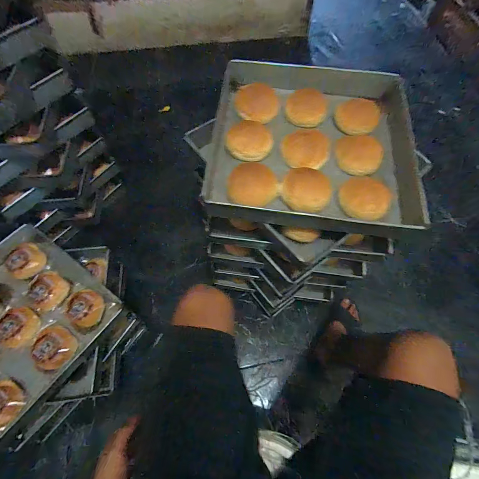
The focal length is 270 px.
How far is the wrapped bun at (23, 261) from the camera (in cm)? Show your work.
Endpoints: (11, 274), (39, 247)
Real size ≈ 11.0 cm
Apparent size = √((39 − 11)² + (274 − 247)²) = 39 px
Distance from the camera = focal length × real size / apparent size = 270 × 11.0 / 39 = 76.2 cm
